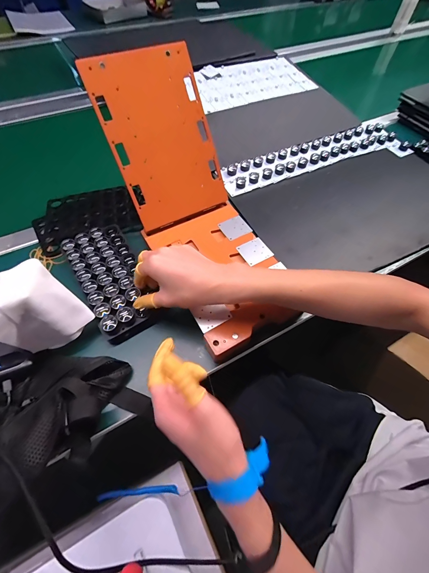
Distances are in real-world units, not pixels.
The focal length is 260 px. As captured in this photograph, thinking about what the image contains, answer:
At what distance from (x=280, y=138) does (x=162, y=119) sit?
1.552ft

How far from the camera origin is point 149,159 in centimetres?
40.7

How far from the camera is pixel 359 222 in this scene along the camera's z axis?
52.6cm

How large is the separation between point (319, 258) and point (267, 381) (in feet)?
0.77

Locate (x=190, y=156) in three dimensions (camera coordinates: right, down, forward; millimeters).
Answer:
(-40, -211, 432)

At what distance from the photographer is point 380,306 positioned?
32.2cm

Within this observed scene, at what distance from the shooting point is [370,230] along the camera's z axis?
0.51 metres

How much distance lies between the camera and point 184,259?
333mm

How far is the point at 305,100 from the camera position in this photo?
709mm

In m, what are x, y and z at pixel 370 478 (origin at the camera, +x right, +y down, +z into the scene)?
(0.226, 0.279, 0.384)

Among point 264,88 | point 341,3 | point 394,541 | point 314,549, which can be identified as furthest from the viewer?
point 341,3

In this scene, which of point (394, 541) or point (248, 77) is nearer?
point (394, 541)

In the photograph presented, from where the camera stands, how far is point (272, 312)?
14.78 inches

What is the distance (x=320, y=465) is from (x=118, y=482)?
1.261 ft

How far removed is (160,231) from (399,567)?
50.6 cm

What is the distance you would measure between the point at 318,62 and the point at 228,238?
1012mm

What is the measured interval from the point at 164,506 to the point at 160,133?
21.97 inches

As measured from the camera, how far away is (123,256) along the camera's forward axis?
0.43 m

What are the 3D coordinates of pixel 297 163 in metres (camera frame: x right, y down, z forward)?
(0.184, -0.271, 0.585)

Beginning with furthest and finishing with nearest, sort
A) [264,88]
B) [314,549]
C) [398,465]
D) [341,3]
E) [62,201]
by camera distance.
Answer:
[341,3], [264,88], [62,201], [398,465], [314,549]

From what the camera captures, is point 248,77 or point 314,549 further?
point 248,77

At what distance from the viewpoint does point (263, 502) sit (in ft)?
0.84

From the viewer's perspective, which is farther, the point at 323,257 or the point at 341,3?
the point at 341,3
